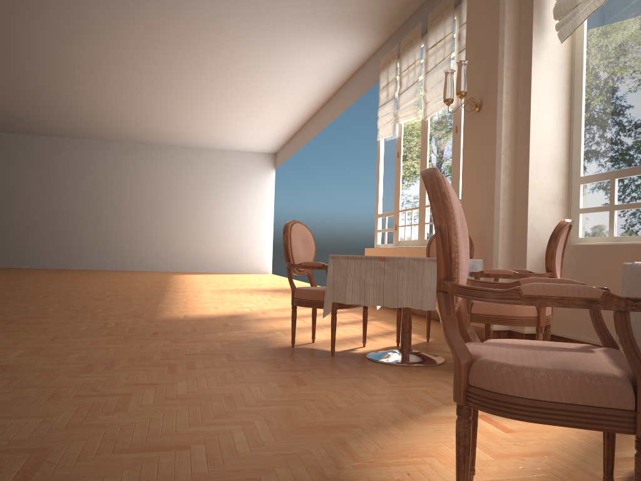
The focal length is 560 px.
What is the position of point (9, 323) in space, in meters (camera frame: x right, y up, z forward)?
(-2.68, -0.65, 4.77)

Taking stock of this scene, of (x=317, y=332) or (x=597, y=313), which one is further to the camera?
(x=317, y=332)

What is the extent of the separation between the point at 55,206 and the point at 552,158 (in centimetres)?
1595

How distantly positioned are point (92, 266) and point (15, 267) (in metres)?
2.14

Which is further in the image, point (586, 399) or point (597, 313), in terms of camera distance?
point (597, 313)

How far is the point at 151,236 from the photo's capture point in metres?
17.5

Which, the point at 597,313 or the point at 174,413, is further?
the point at 174,413

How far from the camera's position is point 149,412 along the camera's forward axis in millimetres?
2293

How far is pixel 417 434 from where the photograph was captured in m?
2.12

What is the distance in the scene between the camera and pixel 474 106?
15.1 ft

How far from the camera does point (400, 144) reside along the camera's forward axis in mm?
7556

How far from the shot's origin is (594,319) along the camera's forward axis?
64.5 inches

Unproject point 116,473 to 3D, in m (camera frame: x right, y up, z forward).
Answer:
(-0.61, -0.68, 1.66)

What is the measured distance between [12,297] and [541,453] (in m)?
7.10

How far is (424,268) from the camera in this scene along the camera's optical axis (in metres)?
3.23

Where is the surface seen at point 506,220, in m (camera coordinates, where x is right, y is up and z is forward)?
(1.45, 0.21, 4.31)

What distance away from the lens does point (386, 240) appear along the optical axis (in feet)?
26.2

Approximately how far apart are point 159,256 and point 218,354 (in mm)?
14566

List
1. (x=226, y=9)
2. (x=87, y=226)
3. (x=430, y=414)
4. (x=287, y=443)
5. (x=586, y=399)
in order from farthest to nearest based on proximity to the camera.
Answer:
(x=87, y=226)
(x=226, y=9)
(x=430, y=414)
(x=287, y=443)
(x=586, y=399)

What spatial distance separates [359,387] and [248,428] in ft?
2.79

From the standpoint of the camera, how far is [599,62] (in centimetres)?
398

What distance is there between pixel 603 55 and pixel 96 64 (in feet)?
29.1

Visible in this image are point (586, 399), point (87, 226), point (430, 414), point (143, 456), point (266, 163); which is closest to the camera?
point (586, 399)
